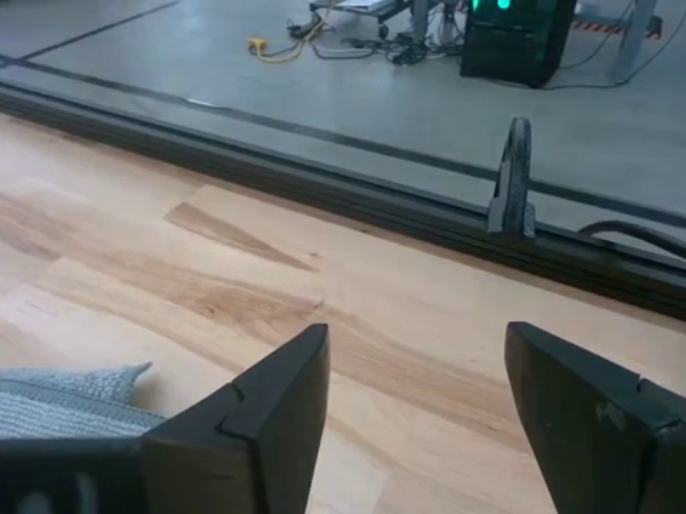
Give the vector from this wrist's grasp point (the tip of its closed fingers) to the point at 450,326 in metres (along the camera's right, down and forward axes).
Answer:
(0.033, 0.013, 0.106)

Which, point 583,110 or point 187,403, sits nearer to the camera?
point 187,403

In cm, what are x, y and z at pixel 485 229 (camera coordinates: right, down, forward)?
(7.5, -1.5, 24.2)

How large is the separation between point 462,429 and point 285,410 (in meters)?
0.126

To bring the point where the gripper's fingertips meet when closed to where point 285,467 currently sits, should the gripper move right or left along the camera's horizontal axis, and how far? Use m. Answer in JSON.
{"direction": "left", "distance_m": 0.027}

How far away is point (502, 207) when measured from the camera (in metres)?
0.231

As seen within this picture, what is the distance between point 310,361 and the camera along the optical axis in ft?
0.283

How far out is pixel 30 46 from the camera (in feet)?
10.034

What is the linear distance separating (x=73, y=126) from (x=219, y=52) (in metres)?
2.790

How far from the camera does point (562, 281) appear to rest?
230 millimetres

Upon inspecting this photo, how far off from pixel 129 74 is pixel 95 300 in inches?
112.74

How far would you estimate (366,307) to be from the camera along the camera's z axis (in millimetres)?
225

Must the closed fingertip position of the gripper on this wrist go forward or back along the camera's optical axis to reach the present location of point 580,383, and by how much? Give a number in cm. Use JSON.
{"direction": "back", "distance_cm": 3.6}

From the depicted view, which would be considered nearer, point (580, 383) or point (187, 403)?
point (580, 383)

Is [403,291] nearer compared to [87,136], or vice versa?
[403,291]

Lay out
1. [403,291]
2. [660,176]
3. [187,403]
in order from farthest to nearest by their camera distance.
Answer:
[660,176] → [403,291] → [187,403]

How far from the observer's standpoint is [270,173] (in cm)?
29.7

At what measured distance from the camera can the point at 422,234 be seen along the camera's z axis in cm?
25.8

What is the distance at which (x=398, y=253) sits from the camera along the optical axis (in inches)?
9.93

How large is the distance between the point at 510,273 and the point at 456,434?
0.096 metres

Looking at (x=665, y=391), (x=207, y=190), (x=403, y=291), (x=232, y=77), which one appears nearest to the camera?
(x=665, y=391)

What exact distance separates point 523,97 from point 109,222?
234.6 centimetres

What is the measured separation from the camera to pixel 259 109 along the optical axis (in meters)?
2.282

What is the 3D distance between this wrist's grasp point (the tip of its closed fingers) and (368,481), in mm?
84

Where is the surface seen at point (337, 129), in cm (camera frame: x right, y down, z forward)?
(-2.0, -57.5, 209.9)

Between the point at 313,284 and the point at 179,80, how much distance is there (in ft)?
8.808

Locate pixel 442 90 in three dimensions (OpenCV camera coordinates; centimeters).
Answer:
(51.0, -85.3, 235.3)
